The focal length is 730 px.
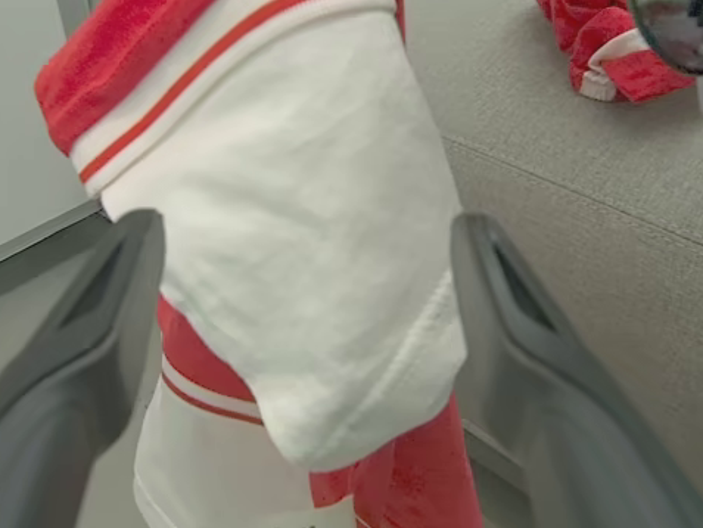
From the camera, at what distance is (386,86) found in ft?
0.54

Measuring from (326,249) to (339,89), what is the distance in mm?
37

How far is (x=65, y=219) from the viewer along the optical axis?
0.85 metres

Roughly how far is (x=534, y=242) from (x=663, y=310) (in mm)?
81

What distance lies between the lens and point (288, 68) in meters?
0.16

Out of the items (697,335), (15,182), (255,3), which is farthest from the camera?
(15,182)

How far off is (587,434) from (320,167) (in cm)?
10.0

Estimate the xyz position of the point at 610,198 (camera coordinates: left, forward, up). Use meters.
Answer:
(-0.153, 0.442, 0.040)

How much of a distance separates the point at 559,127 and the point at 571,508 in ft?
1.41

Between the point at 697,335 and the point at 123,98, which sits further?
the point at 697,335

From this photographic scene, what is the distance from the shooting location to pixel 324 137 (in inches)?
6.44

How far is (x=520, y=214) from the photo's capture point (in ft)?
1.53

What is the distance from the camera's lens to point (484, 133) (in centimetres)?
48.9

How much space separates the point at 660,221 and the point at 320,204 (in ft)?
1.05

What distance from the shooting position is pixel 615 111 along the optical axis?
474 mm

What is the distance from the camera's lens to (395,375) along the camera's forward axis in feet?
0.57

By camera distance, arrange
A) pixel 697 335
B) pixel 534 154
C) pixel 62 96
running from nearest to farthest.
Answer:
pixel 62 96, pixel 697 335, pixel 534 154

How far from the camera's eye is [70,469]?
7.3cm

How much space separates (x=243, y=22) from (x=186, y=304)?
0.226 feet

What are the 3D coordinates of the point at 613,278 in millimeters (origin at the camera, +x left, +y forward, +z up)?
(-152, 437, -7)

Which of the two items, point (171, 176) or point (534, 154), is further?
point (534, 154)

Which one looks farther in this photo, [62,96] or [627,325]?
[627,325]

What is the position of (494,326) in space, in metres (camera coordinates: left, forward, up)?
(-0.017, 0.090, -0.007)
